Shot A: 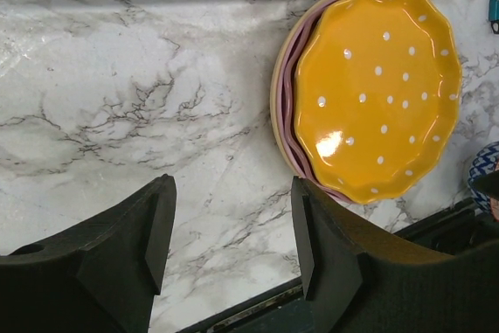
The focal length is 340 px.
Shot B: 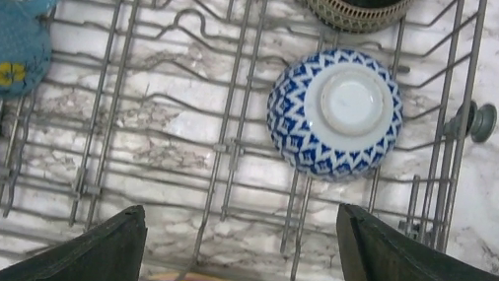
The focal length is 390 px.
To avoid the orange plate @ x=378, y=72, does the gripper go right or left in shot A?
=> left
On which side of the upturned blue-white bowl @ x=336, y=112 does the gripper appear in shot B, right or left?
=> left
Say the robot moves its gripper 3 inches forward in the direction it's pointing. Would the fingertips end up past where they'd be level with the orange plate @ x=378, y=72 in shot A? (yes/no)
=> no
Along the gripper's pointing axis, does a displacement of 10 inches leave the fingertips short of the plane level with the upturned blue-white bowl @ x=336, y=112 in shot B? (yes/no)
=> no
